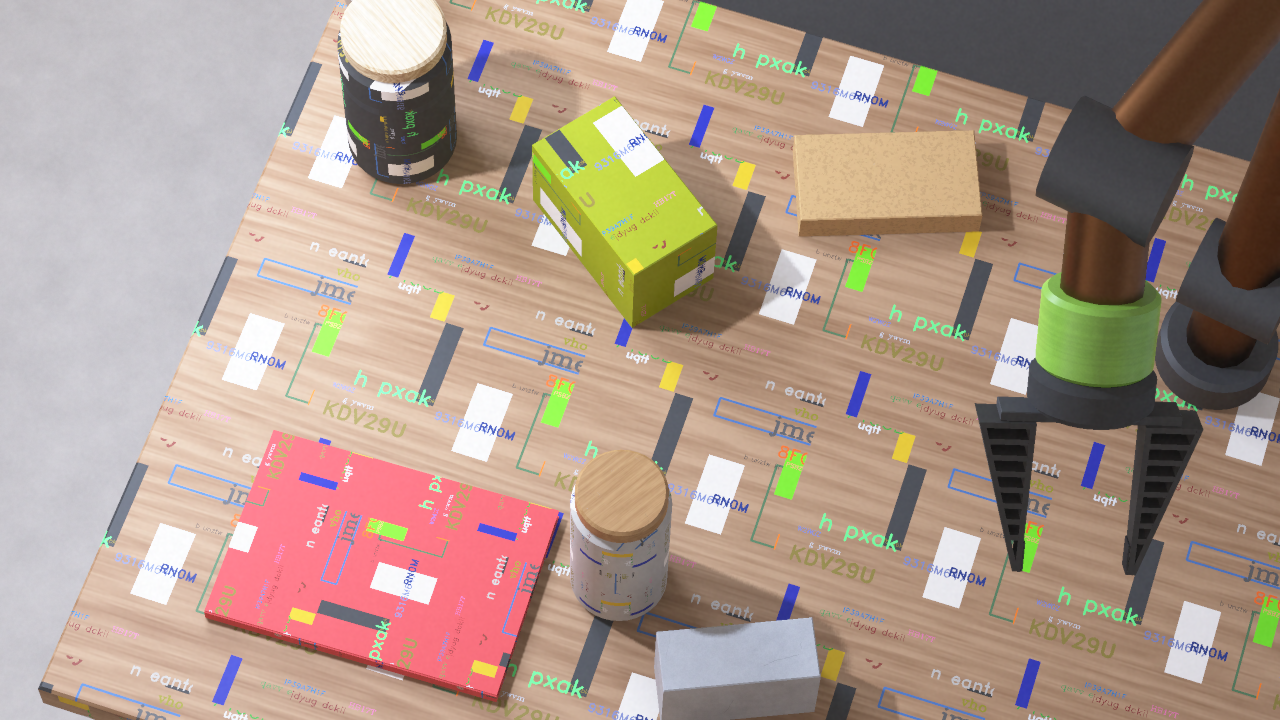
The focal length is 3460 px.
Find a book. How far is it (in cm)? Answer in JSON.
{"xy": [383, 565], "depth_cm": 229.1}
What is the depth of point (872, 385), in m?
2.368
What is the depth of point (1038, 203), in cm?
243.3
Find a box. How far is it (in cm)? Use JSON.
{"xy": [623, 211], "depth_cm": 233.4}
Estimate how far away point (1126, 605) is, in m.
2.300
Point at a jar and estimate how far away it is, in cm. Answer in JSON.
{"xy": [398, 88], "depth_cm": 230.9}
